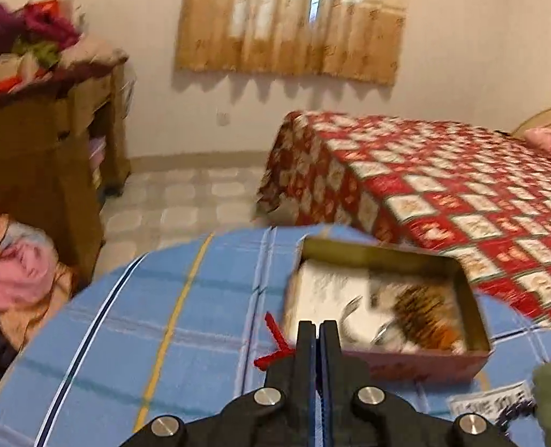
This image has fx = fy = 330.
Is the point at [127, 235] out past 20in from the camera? Yep
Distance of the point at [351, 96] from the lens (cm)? 219.9
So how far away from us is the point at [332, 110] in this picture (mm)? 2232
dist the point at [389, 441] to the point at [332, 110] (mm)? 2367
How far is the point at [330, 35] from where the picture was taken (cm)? 185.2
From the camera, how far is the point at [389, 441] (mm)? 56
